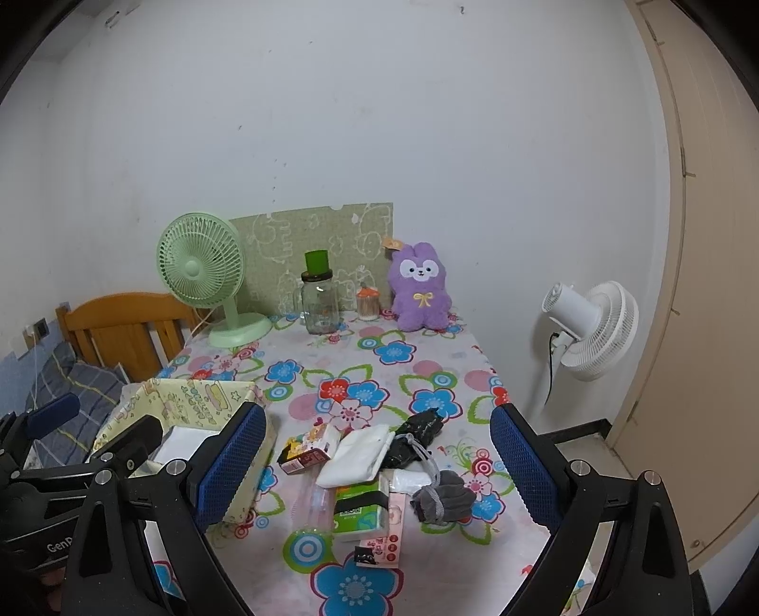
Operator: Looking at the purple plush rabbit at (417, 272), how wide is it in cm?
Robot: Approximately 12.1 centimetres.
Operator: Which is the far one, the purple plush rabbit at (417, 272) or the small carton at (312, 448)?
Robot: The purple plush rabbit.
